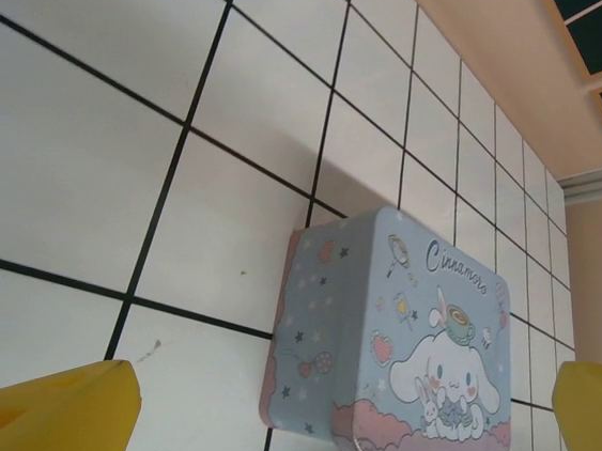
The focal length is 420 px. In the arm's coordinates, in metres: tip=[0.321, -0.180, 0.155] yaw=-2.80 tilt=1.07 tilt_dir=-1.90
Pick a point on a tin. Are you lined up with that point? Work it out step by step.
Tin: pixel (396, 341)
Going straight down, the gripper lands at: (100, 366)
Error right in the picture: about 0.116 m
Error up in the picture: about 0.013 m
Picture right, in the arm's axes = (cos(yaw), sin(yaw)) = (cos(-2.80), sin(-2.80)) = (-0.942, -0.335)
Picture up, in the arm's axes = (-sin(yaw), cos(yaw)) = (0.335, -0.942)
Move = error right * picture right + error up * picture up = 0.116 * (-0.942, -0.335) + 0.013 * (0.335, -0.942) = (-0.105, -0.051) m
New position = tip + move = (0.321, -0.180) + (-0.105, -0.051) = (0.216, -0.231) m
Length of the move = sqrt((-0.105)^2 + (-0.051)^2) = 0.117 m
Lined up (within 0.02 m)? 0.117 >= 0.02, so no
